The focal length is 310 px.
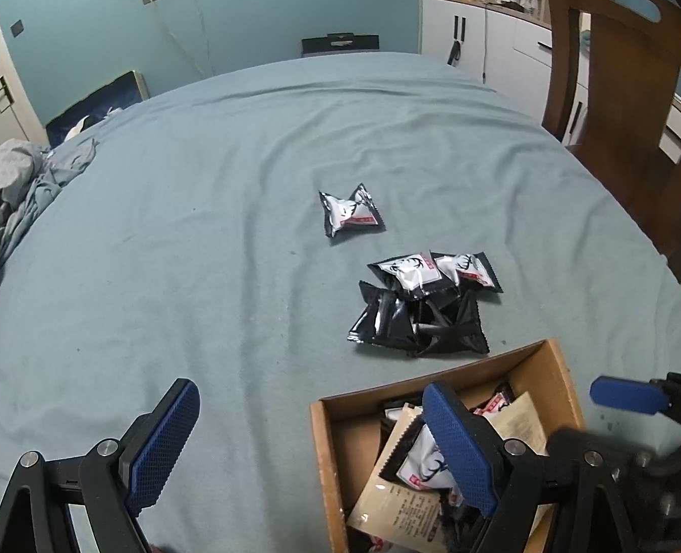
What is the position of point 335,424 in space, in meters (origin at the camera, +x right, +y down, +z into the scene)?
(-0.002, 0.112, 0.219)

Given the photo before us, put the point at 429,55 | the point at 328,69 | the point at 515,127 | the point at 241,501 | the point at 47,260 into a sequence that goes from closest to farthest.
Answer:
1. the point at 241,501
2. the point at 47,260
3. the point at 515,127
4. the point at 328,69
5. the point at 429,55

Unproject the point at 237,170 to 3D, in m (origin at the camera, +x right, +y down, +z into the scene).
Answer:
(-0.142, -0.152, 0.406)

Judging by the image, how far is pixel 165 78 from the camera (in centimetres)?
126.3

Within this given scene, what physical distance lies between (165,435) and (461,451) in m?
0.088

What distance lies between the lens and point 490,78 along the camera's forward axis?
1.123 metres

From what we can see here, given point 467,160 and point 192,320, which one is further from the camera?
point 467,160

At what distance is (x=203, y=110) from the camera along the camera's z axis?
56.8 cm

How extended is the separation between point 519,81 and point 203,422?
1508 mm

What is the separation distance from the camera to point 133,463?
5.5cm

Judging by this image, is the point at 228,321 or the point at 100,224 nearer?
the point at 228,321

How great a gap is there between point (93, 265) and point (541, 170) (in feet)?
2.230

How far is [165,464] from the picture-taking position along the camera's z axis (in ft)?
0.224

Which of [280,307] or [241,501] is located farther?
[280,307]

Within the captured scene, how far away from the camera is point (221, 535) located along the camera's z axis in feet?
0.520

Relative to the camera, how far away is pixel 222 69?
1.340 meters

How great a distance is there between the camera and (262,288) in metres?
0.288

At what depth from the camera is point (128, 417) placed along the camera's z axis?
0.205 metres

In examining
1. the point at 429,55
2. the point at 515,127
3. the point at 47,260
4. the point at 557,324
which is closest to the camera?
the point at 557,324

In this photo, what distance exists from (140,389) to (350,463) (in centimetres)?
19.2

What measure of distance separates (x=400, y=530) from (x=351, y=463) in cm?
6.9

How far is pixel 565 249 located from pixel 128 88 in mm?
1873

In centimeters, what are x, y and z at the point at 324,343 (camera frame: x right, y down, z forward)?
(-1.3, 5.6, 25.7)
